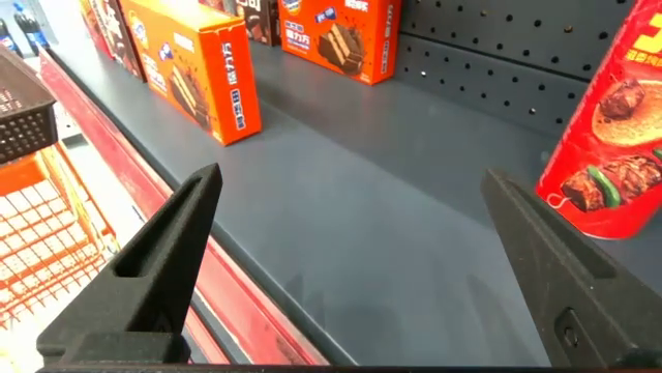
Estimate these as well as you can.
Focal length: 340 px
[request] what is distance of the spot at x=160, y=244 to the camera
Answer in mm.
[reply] 87 mm
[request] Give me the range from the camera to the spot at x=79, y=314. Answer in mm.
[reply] 66 mm
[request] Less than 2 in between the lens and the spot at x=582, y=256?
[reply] No
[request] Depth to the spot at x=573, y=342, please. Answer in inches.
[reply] 3.0 in
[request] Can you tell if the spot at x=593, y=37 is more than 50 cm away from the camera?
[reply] No
